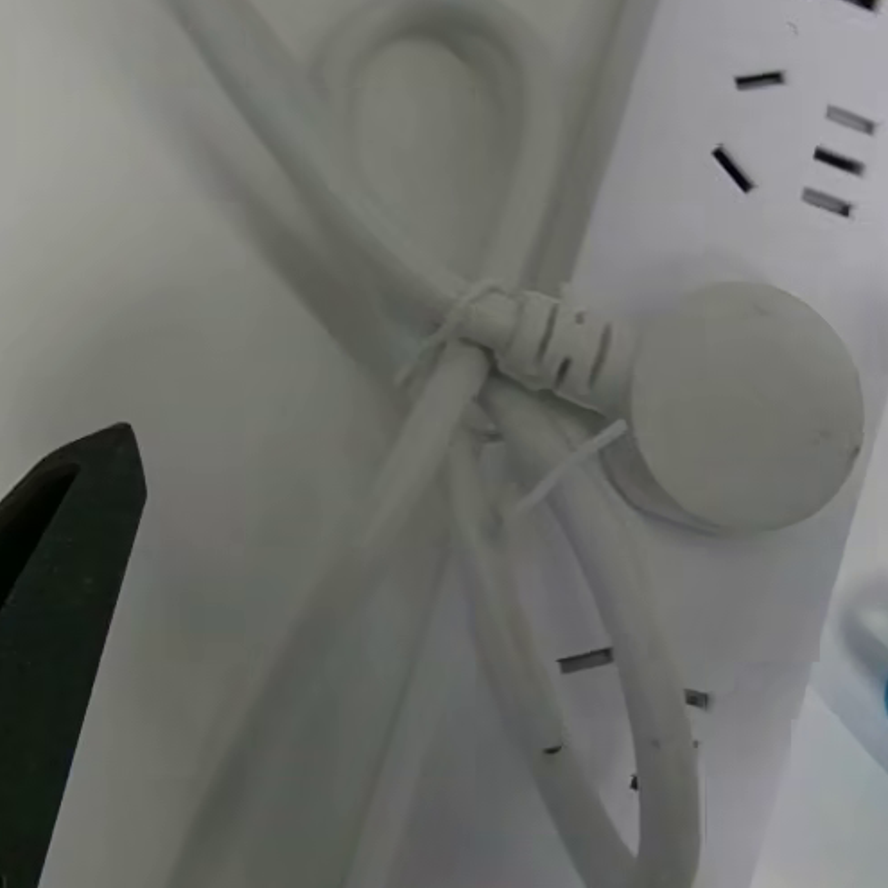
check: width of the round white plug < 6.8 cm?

yes

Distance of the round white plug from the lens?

15.0 cm

